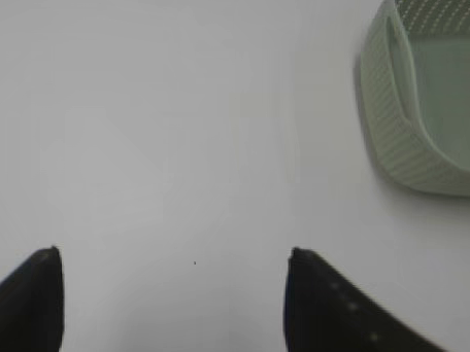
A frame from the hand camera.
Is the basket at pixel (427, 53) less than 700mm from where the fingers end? yes
